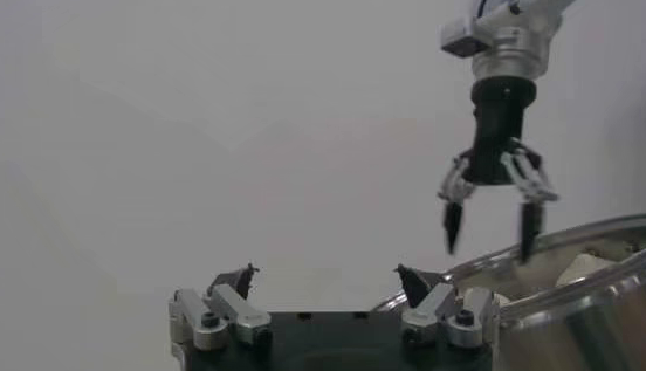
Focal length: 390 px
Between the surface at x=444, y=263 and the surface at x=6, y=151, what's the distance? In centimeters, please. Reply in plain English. Close to 76.0 centimeters.
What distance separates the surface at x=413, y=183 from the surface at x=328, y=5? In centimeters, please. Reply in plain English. Approximately 38.8 centimeters.
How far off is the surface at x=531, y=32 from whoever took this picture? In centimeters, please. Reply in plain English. Looks like 40.5 centimeters.
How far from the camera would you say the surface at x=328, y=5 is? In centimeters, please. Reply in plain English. Looks like 76.1 centimeters.
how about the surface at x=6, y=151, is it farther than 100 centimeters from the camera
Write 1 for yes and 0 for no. 0
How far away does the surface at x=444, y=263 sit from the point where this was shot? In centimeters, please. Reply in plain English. Roughly 70.1 centimeters.
